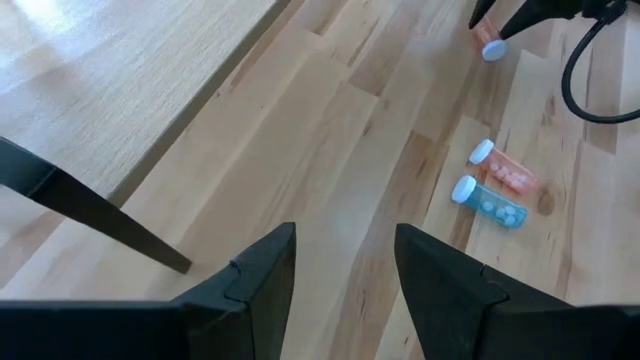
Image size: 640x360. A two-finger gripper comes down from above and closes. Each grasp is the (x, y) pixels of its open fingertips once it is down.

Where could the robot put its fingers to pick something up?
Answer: [[450, 184], [524, 224]]

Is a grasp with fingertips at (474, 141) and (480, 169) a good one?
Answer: Yes

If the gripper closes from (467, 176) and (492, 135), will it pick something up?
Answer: Yes

